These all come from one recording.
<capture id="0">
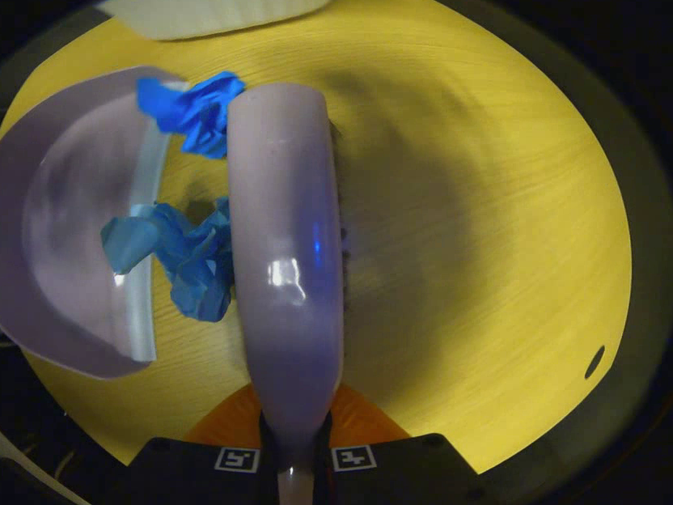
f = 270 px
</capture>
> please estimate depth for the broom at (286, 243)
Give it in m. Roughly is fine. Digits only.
0.07
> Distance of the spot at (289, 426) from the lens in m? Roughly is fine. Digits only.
0.08
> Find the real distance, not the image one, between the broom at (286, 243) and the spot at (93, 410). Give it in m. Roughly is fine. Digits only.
0.27
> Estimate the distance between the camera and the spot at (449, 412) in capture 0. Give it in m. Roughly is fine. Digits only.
0.14
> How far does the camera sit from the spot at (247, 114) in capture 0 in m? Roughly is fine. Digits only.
0.07
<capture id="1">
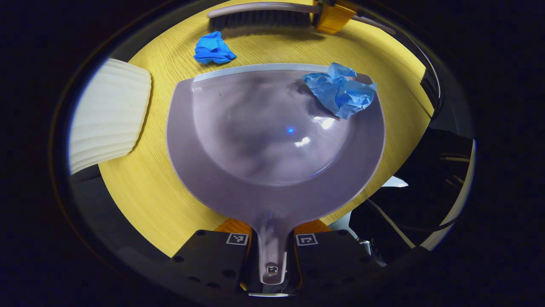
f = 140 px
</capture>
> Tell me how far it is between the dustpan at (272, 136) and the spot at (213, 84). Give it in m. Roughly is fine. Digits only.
0.10
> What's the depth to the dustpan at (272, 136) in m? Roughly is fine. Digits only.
0.14
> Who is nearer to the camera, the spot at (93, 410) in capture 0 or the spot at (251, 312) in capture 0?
spot at (251, 312) in capture 0
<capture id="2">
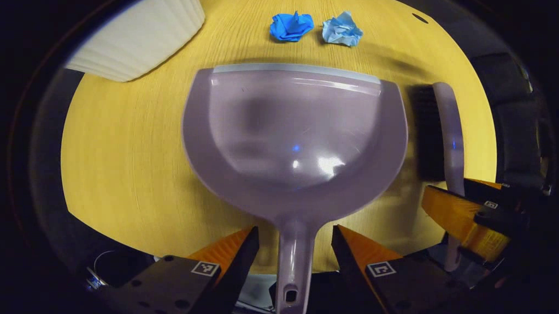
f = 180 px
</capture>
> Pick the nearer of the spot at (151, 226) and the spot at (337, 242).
spot at (337, 242)
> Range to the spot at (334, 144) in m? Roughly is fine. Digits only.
0.16
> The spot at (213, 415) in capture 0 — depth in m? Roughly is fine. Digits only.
0.08
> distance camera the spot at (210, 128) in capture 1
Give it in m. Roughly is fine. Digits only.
0.13
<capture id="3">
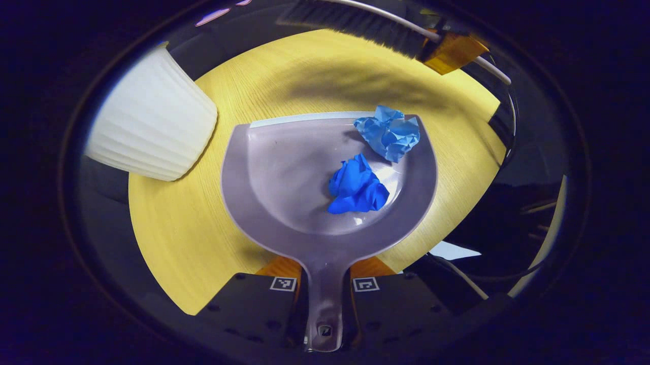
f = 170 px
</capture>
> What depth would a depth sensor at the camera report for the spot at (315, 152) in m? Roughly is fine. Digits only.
0.15
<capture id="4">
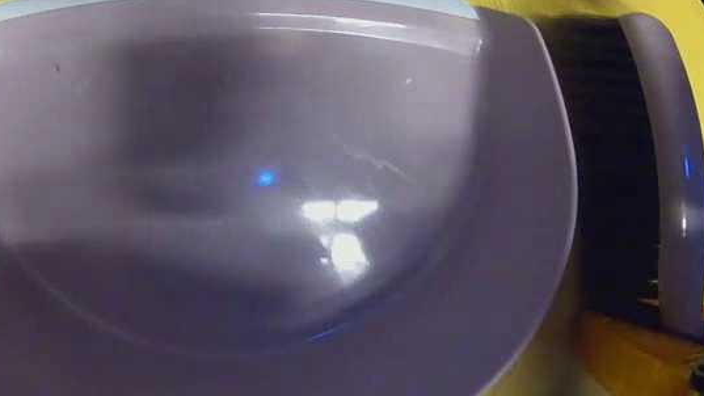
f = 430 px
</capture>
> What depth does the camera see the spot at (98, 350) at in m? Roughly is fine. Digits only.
0.10
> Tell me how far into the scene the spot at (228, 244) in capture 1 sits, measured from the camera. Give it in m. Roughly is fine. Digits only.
0.06
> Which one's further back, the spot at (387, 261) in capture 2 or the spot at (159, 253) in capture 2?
spot at (159, 253) in capture 2
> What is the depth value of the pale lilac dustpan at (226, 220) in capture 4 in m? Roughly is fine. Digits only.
0.13
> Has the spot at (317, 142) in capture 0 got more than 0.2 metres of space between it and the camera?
no
